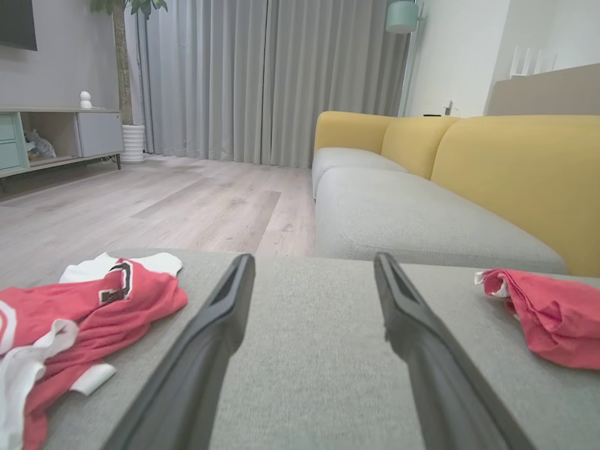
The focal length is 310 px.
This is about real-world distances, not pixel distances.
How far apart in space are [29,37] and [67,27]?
533 millimetres

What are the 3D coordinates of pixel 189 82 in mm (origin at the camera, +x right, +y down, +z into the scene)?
(-1235, -1605, 3517)

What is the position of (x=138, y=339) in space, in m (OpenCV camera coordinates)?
(-0.146, 0.104, 0.274)

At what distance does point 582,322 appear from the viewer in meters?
0.25

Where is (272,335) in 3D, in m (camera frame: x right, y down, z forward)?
(-0.026, 0.105, 0.288)

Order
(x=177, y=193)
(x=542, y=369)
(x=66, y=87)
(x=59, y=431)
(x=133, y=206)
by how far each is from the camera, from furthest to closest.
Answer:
(x=66, y=87)
(x=177, y=193)
(x=133, y=206)
(x=542, y=369)
(x=59, y=431)

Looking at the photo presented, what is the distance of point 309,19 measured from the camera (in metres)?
3.30

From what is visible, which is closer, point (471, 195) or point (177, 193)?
point (471, 195)

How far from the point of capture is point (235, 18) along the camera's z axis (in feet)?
10.90

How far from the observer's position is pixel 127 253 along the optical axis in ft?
1.54

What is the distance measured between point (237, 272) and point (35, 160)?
8.589ft

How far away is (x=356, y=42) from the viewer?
10.967ft

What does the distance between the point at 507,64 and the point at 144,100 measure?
139.63 inches

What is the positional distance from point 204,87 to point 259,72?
0.65 metres

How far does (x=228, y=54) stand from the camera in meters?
3.42

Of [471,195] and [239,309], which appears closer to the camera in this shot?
[239,309]

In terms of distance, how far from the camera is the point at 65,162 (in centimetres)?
211.7

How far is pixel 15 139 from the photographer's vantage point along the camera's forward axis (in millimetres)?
1724

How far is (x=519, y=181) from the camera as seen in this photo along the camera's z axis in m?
0.94

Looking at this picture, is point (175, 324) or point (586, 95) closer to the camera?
point (175, 324)

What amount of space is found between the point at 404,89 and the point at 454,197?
273.7 cm

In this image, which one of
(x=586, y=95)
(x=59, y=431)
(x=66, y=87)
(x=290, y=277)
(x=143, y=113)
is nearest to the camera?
(x=59, y=431)

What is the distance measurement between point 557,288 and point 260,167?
336.2cm
